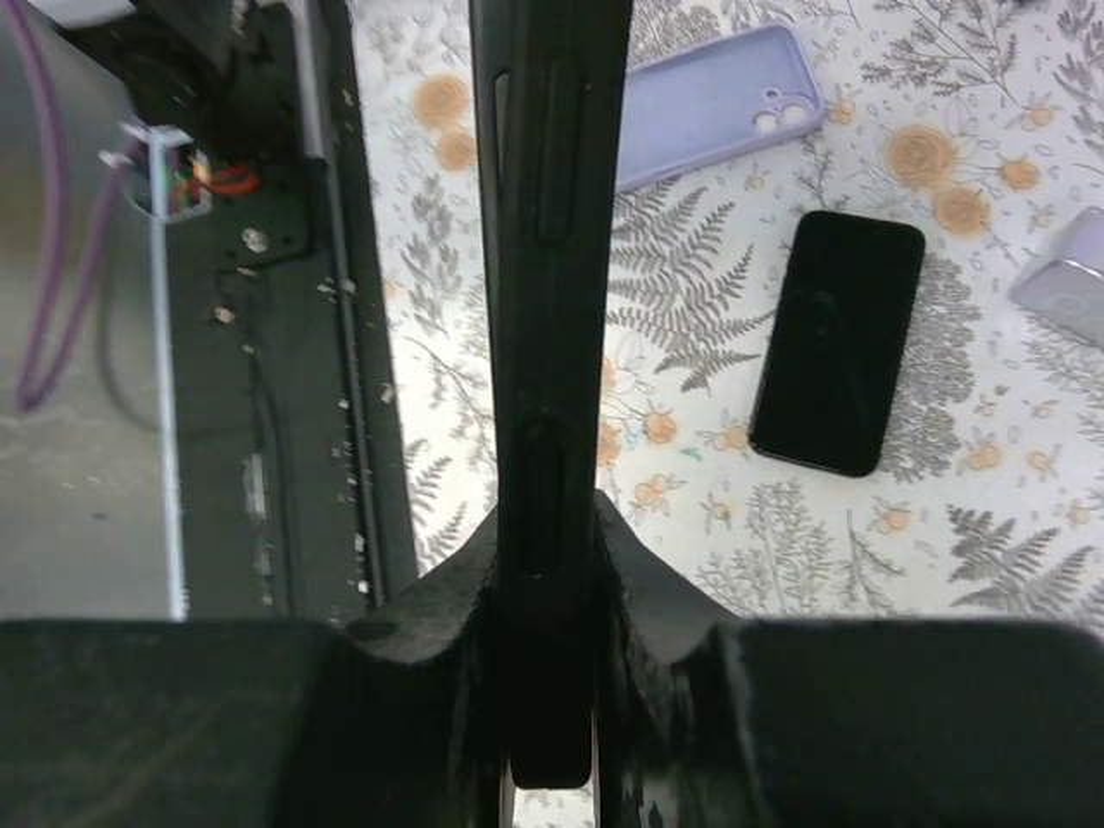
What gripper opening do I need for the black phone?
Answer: That'd be about 6.8 cm.
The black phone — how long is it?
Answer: About 14.6 cm, I think.
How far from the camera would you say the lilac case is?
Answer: Approximately 41.8 cm.
